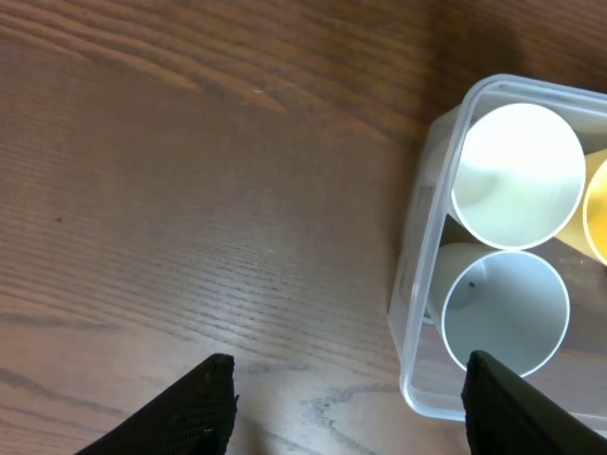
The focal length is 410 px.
Query: What's the length of the vector from the spot at 214,175 to the spot at 208,62 in centimeters?
Result: 7.7 cm
Query: What distance separates the spot at 146,365 from the camera in centimeters?
Result: 32.1 cm
Query: How much distance separates the camera from the spot at 264,104 in centimeters?
Result: 29.2 cm
Query: Distance of the spot at 234,183 relative to the spot at 183,27 in centimeters?
Result: 11.0 cm
